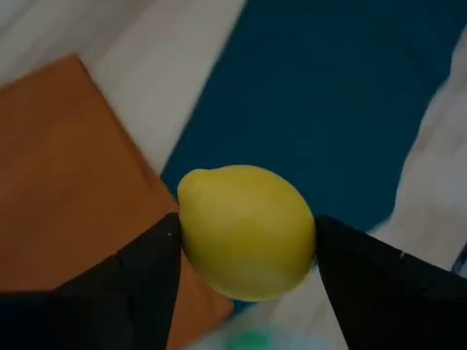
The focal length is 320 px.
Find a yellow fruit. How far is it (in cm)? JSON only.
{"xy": [244, 212], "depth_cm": 9.5}
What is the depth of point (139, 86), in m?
0.228
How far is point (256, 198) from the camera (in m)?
0.097
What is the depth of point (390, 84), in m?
0.312
